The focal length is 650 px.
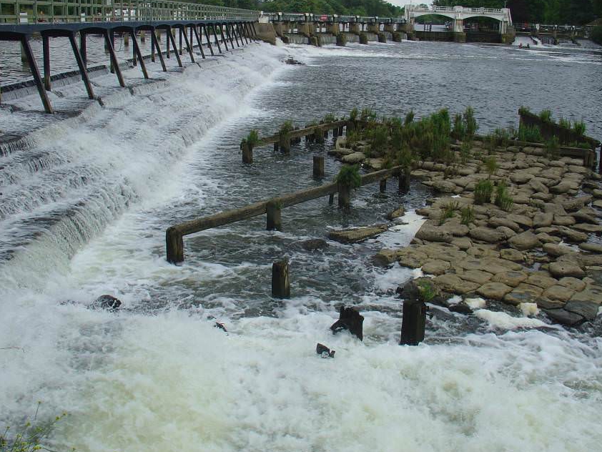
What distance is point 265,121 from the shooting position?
25842 mm

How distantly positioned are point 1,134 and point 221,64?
987 inches

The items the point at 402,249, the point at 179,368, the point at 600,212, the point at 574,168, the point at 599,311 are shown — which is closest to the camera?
the point at 179,368

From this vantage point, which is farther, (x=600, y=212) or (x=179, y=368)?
(x=600, y=212)

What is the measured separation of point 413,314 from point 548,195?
9.00 m

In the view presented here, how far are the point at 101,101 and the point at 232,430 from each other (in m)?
15.8

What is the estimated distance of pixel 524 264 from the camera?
39.2 ft

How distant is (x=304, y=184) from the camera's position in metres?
17.0

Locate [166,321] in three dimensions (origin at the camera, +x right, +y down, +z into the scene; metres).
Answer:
(-1.78, 1.26, 8.61)

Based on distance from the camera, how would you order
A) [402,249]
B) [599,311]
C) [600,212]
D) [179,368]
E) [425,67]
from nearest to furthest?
[179,368]
[599,311]
[402,249]
[600,212]
[425,67]

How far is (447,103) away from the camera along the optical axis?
3534 centimetres

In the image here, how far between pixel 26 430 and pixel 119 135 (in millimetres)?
12249

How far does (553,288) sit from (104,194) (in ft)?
28.4

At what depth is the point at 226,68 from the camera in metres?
37.2

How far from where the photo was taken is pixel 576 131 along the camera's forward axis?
21.0 meters

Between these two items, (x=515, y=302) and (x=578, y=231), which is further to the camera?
(x=578, y=231)

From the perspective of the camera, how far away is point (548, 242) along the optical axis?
42.6ft

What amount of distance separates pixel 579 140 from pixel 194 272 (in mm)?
15094

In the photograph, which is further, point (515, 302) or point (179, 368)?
point (515, 302)

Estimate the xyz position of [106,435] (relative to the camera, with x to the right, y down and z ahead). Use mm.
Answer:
(-1844, 1992, 6228)

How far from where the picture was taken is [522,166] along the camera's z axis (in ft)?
61.2

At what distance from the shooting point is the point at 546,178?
1743cm

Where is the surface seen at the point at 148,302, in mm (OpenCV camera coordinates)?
(-2227, 1120, 9516)
